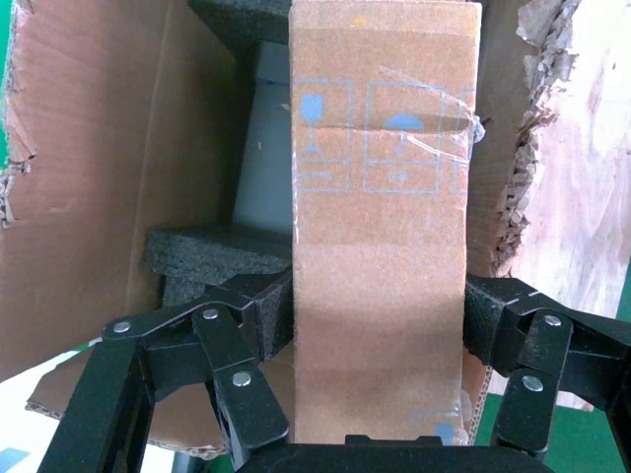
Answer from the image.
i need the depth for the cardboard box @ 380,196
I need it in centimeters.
12.2 centimeters
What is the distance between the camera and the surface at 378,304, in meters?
0.126 meters
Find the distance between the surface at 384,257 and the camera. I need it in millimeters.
124 millimeters
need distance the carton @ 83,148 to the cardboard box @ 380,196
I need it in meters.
0.279 meters
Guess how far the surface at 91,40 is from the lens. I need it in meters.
0.312 meters
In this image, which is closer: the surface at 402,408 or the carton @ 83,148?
The surface at 402,408
